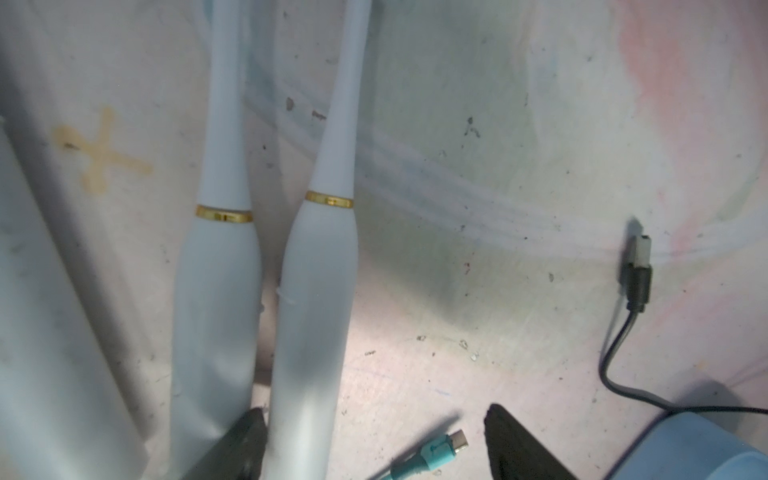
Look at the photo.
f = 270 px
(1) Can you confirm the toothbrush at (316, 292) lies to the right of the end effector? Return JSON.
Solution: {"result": false}
